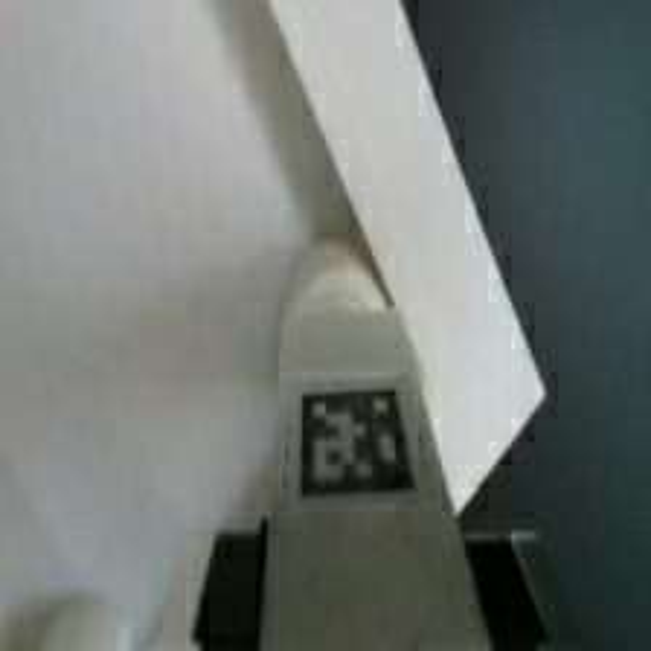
<question>The surface at <521, 527> from the surface at <42, 263>, distance? I need it in centimeters.</question>
<answer>17.6 cm</answer>
<question>Quick one: depth of the surface at <42, 263>? I need it in centimeters.</question>
<answer>14.5 cm</answer>
<question>Check if the surface at <559, 361> is closer to camera than the surface at <277, 152>. Write 1 for yes and 0 for no.</question>
<answer>0</answer>
<question>please estimate depth for the surface at <611, 210>
I need it in centimeters.</question>
<answer>16.1 cm</answer>
<question>What is the distance between the camera and the surface at <521, 527>? I need it in centimeters.</question>
<answer>17.8 cm</answer>
<question>What's the extra depth of the surface at <608, 312> beyond the surface at <4, 265>? I need it in centimeters.</question>
<answer>2.3 cm</answer>
<question>How far from the surface at <4, 265> is the surface at <611, 210>? I need it in centimeters.</question>
<answer>20.1 cm</answer>
